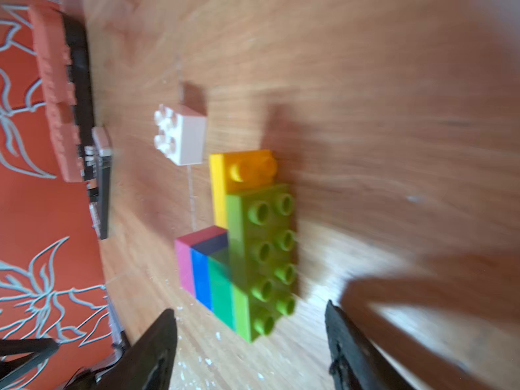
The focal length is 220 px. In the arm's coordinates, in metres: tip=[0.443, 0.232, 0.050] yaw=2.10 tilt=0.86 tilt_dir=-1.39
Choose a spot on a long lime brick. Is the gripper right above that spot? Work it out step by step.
Long lime brick: at (260, 261)
Going straight down, the gripper lands at: (266, 309)
Offset right in the picture ≈ -0.003 m
Offset up in the picture ≈ 0.021 m
Picture right, in the arm's axes = (cos(yaw), sin(yaw)) = (cos(2.10), sin(2.10)) = (-0.505, 0.863)
Picture up, in the arm's axes = (-sin(yaw), cos(yaw)) = (-0.863, -0.505)
Move = offset right * picture right + offset up * picture up = -0.003 * (-0.505, 0.863) + 0.021 * (-0.863, -0.505) = (-0.017, -0.013) m
Goal = tip + move = (0.443, 0.232) + (-0.017, -0.013) = (0.426, 0.219) m
Distance to move = sqrt((-0.017)^2 + (-0.013)^2) = 0.021 m
Lined up (within 0.02 m)? 0.021 >= 0.02, so no
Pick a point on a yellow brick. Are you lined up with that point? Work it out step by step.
Yellow brick: at (239, 172)
Going straight down, the gripper lands at: (266, 309)
Offset right in the picture ≈ -0.015 m
Offset up in the picture ≈ 0.057 m
Picture right, in the arm's axes = (cos(yaw), sin(yaw)) = (cos(2.10), sin(2.10)) = (-0.505, 0.863)
Picture up, in the arm's axes = (-sin(yaw), cos(yaw)) = (-0.863, -0.505)
Move = offset right * picture right + offset up * picture up = -0.015 * (-0.505, 0.863) + 0.057 * (-0.863, -0.505) = (-0.042, -0.042) m
Goal = tip + move = (0.443, 0.232) + (-0.042, -0.042) = (0.401, 0.190) m
Distance to move = sqrt((-0.042)^2 + (-0.042)^2) = 0.059 m
Lined up (within 0.02 m)? 0.059 >= 0.02, so no
